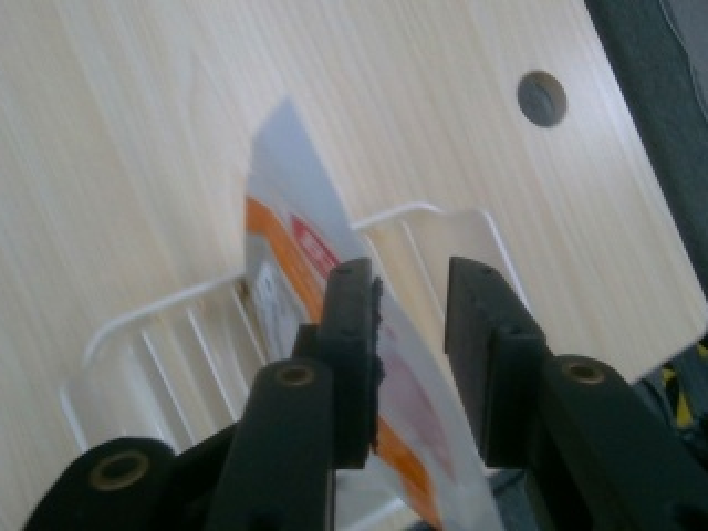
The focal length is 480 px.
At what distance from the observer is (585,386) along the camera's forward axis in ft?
0.216

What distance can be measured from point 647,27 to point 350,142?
1.352m

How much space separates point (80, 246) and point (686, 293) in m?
0.479

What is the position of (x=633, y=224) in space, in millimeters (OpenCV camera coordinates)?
(243, -36, 410)

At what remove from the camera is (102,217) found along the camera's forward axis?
0.303 meters

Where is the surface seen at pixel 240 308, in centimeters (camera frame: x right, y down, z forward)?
(-7.4, 2.8, 31.5)

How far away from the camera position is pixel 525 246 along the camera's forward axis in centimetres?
37.8

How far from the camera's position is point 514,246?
0.375 m

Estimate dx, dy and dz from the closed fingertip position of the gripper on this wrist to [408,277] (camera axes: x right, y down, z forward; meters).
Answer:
(0.028, 0.002, 0.236)

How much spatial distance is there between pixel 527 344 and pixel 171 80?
320mm

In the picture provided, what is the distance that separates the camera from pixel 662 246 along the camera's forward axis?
0.415 meters

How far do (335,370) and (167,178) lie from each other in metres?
0.276

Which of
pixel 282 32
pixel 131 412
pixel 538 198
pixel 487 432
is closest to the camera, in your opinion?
pixel 487 432

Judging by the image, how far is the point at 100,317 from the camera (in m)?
0.297

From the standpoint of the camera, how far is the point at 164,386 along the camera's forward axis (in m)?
0.301

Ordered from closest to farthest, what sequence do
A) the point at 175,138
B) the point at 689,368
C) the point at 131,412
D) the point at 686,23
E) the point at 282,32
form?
the point at 131,412 < the point at 175,138 < the point at 282,32 < the point at 689,368 < the point at 686,23

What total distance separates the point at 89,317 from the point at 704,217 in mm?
1494

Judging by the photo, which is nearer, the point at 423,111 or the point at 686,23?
the point at 423,111

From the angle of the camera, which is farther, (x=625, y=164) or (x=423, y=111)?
(x=625, y=164)

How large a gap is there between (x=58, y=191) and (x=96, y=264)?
5.0 cm

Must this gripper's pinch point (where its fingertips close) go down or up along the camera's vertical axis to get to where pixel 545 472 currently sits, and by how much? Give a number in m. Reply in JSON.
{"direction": "down", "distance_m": 0.024}

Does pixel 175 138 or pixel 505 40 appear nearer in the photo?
pixel 175 138

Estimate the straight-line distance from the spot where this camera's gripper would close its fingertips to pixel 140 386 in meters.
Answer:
0.244

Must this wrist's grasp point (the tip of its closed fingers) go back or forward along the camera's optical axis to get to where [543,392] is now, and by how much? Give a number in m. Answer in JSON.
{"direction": "back", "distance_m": 0.043}

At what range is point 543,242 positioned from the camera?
0.383 meters

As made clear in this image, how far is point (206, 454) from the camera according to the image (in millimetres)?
66

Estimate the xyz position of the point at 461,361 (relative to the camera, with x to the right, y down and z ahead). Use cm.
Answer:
(2.1, 1.9, 9.3)
